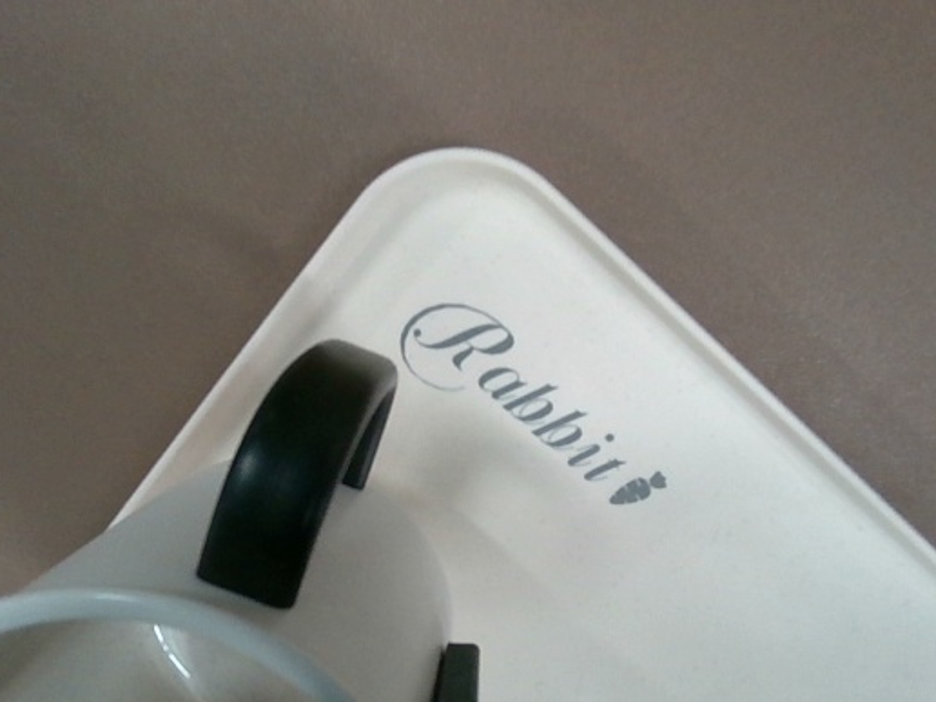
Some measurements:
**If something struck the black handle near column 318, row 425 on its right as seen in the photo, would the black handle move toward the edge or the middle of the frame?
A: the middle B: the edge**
B: the edge

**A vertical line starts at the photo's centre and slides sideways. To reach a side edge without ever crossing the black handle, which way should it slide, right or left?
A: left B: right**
B: right

